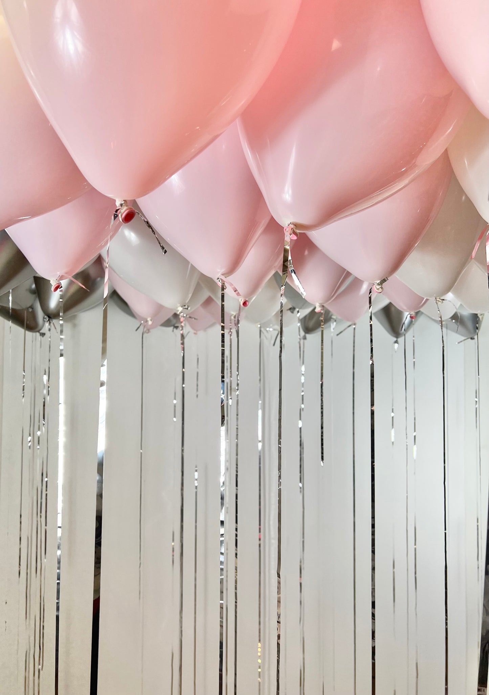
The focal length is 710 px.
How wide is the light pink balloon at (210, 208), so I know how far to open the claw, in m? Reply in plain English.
The light pink balloon at (210, 208) is approximately 0.254 m in width.
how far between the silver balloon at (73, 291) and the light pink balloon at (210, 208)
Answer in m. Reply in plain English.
Measured point to point, the silver balloon at (73, 291) and the light pink balloon at (210, 208) are 0.846 m apart.
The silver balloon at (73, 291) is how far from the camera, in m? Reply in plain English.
The silver balloon at (73, 291) has a depth from the camera of 1.921 m.
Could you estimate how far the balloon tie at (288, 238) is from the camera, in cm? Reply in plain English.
Relative to the camera, the balloon tie at (288, 238) sits at a depth of 108.2 cm.
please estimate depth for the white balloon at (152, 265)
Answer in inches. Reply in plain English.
The white balloon at (152, 265) is at a depth of 61.9 in.
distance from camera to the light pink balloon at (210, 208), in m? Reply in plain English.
The camera sees the light pink balloon at (210, 208) at a depth of 1.181 m.
